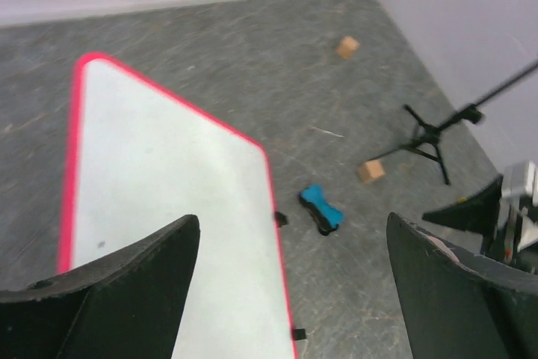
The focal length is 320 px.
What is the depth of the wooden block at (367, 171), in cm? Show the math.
Physical size: about 4.2 cm
Opposite edges: (359, 176), (381, 165)
Size in the image = sqrt((381 - 359)^2 + (176 - 165)^2) = 25 px
Depth = focal length * physical size / size in the image = 320 * 4.2 / 25 = 53.8 cm
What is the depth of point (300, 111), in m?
0.578
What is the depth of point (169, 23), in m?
0.540
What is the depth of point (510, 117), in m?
0.708
